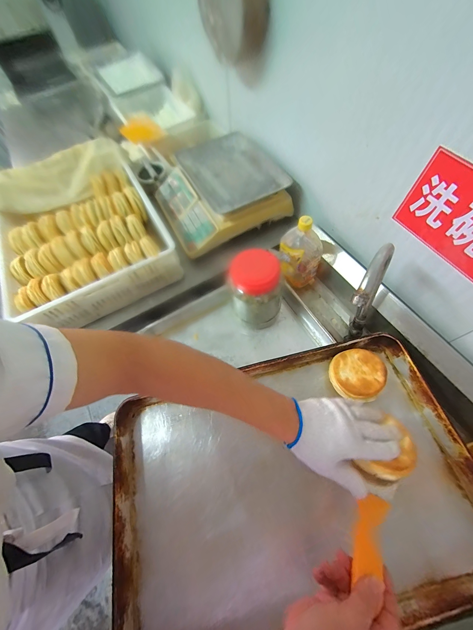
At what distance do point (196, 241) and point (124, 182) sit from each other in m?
0.348

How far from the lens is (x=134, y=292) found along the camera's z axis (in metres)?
0.680

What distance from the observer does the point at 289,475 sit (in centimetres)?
45.8

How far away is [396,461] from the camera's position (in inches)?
14.64

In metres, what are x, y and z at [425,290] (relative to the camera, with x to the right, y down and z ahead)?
(0.405, -0.052, 0.521)

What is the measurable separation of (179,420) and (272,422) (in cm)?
25.3

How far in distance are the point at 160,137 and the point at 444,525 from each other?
1.408m

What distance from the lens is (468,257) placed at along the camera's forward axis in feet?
1.385

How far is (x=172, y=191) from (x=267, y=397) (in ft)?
2.582

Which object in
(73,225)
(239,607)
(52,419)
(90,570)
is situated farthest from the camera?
(52,419)

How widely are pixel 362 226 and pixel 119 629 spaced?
0.878 metres

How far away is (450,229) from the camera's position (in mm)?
426

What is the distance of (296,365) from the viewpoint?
0.548 m

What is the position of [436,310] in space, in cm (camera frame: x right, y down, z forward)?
(42.6, -0.9, 51.8)

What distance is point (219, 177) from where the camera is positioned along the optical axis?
0.769m

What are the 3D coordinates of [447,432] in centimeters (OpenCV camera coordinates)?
(38.7, 21.5, 44.5)

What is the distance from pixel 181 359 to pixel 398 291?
1.785 feet

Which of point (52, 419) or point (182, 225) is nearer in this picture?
point (182, 225)

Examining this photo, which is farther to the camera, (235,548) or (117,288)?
(117,288)

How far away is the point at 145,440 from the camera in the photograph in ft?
1.661

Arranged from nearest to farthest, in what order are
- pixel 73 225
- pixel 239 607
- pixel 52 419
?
pixel 239 607 < pixel 73 225 < pixel 52 419

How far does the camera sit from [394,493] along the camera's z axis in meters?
0.443

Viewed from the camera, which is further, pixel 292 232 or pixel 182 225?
pixel 182 225
